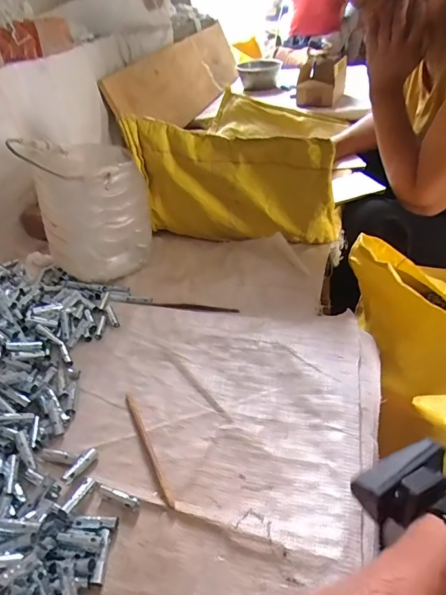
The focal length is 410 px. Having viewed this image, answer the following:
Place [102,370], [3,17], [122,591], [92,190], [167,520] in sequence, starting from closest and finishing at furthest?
[122,591] < [167,520] < [102,370] < [92,190] < [3,17]

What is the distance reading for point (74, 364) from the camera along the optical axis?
0.492 metres

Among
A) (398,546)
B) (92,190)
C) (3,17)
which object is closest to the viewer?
(398,546)

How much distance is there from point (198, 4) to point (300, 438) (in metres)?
2.767

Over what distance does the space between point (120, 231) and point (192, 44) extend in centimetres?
73.6

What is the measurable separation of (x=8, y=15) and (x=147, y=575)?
761 mm

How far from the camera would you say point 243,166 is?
1.911 feet

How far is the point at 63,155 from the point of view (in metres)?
0.611

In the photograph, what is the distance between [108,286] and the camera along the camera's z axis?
0.614 m

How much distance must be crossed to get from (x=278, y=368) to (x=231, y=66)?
1.050 metres

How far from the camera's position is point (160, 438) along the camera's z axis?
41.2 centimetres

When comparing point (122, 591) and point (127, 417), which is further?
point (127, 417)

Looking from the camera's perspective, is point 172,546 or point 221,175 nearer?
point 172,546

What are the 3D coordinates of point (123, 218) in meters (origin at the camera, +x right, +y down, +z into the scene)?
(-0.147, -0.117, 0.601)

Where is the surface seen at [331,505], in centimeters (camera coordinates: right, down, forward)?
(9.2, 17.5, 34.2)

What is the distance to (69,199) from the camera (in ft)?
1.784

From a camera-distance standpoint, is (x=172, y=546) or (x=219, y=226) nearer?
(x=172, y=546)

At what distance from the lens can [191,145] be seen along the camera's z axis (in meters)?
0.594

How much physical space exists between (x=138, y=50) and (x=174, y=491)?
0.902 m

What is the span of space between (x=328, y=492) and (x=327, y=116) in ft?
3.104

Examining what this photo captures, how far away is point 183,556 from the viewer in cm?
32.5

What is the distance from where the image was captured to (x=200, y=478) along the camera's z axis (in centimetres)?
37.6

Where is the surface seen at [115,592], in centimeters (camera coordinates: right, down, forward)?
(-8.2, 22.5, 31.1)
